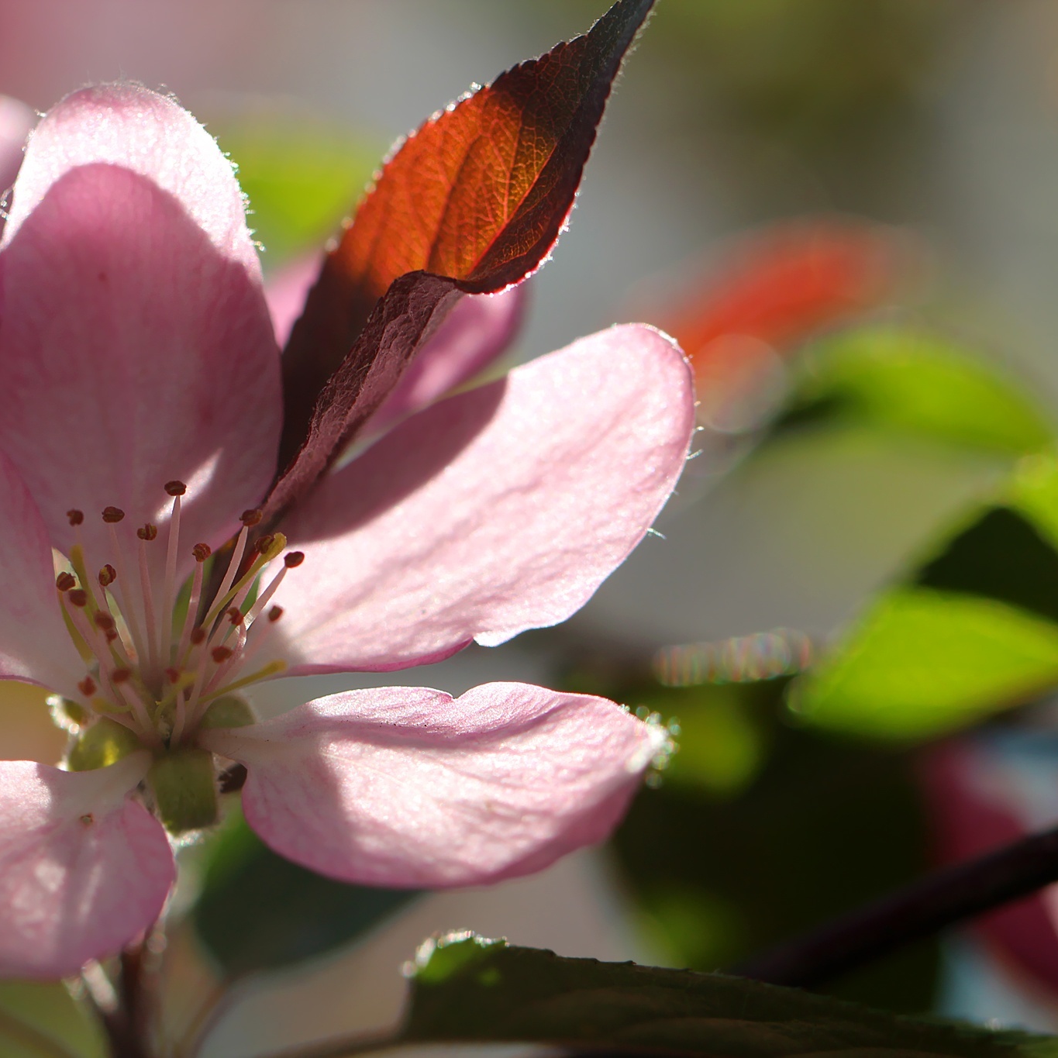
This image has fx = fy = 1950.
Query: Distance from camera: which is greater, the pink petal at (133,319) or the green leaf at (938,663)?
Result: the green leaf
